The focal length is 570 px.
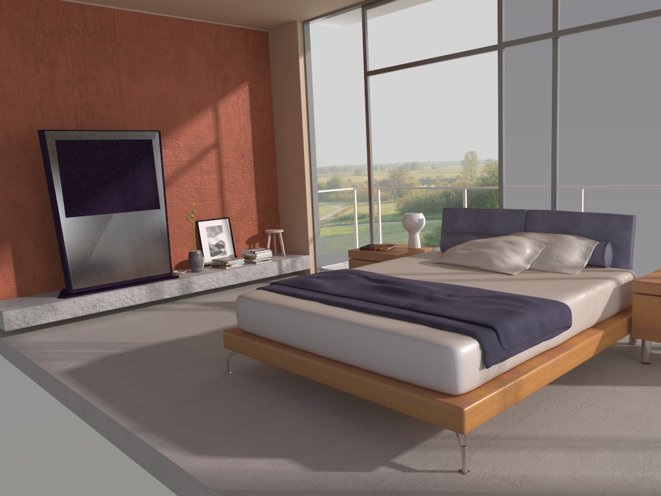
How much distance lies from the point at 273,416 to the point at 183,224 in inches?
156

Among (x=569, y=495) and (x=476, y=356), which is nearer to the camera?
(x=569, y=495)

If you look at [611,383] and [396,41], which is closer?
[611,383]

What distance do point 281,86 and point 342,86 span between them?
55.5 feet

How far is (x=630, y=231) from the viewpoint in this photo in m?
4.16

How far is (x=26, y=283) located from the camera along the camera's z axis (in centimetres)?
564

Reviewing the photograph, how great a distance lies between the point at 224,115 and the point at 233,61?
0.68 meters

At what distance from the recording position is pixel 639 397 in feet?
10.8

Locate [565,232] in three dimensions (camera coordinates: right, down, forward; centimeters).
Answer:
(185, -12, 451)

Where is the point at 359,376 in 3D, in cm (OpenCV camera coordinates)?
(15, 67, 300)

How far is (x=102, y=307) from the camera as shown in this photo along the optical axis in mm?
5590

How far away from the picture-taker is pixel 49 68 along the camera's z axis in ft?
18.5

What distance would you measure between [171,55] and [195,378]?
4099 mm

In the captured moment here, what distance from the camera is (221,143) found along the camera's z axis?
7031 millimetres

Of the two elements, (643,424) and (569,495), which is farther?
(643,424)

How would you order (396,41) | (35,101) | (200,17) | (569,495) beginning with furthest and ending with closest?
(396,41)
(200,17)
(35,101)
(569,495)

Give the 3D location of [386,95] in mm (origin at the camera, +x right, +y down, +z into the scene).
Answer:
(2317, -6309, 23756)

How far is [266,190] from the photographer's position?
7.55 m

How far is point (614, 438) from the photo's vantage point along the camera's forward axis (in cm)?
283

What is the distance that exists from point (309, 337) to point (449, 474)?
3.65 feet

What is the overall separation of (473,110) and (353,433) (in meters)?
22.9

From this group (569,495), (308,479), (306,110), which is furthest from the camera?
(306,110)

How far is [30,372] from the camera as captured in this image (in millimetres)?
4578
